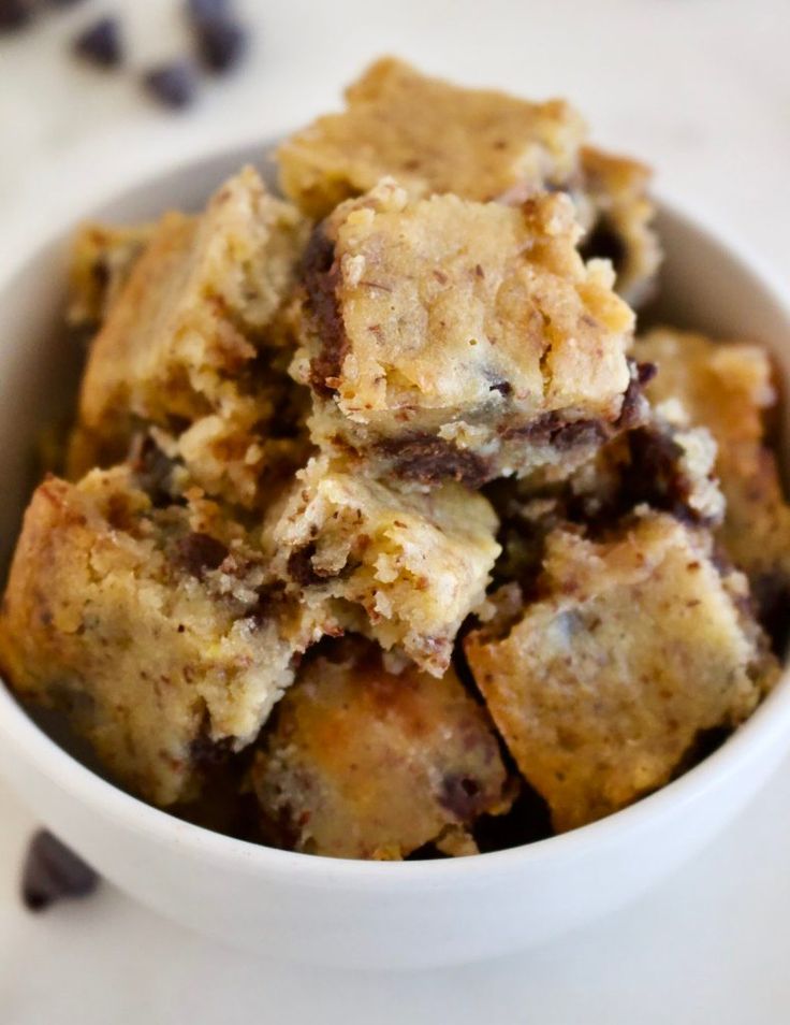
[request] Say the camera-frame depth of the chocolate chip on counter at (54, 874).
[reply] 25.5 cm
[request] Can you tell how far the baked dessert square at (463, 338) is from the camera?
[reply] 21.3 cm
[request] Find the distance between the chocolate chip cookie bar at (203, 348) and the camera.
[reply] 23.3 cm
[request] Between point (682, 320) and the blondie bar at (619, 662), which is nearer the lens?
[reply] the blondie bar at (619, 662)
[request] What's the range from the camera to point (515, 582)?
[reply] 22.9 cm
